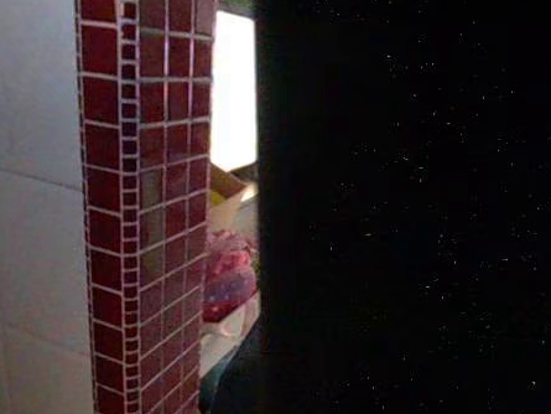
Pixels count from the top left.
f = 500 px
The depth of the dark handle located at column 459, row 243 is 0.05m.
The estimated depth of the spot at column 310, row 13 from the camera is 0.05m.
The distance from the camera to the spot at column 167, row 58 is 0.55m.
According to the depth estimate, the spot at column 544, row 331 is 0.05m from the camera.
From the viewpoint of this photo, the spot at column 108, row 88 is 0.52m away.
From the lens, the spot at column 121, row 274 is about 0.58m away.
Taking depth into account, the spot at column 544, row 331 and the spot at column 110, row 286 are 0.59m apart.
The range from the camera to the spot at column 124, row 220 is 0.56m.
